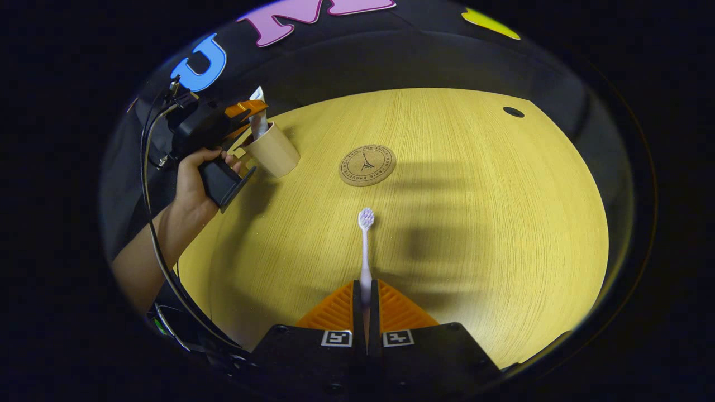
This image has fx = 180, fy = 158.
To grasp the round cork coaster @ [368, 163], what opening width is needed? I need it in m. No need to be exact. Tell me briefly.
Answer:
It's about 0.09 meters across.
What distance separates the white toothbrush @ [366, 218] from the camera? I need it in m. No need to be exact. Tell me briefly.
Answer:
Somewhere near 0.19 meters.
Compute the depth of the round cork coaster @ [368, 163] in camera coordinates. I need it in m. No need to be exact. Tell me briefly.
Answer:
It's roughly 0.27 meters from the lens.
